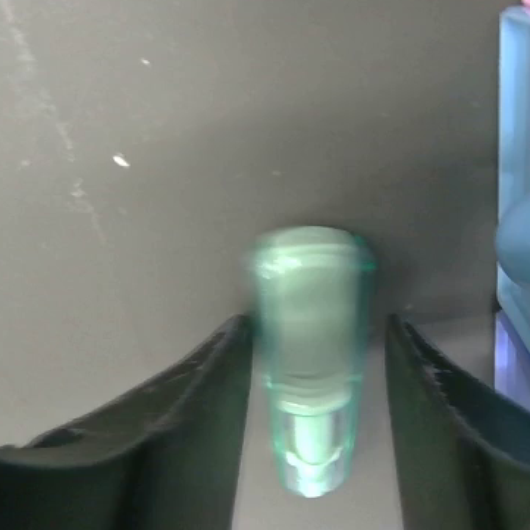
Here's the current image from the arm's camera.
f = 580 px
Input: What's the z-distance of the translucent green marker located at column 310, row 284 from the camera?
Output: 5.3 in
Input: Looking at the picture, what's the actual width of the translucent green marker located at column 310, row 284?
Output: 1.0 in
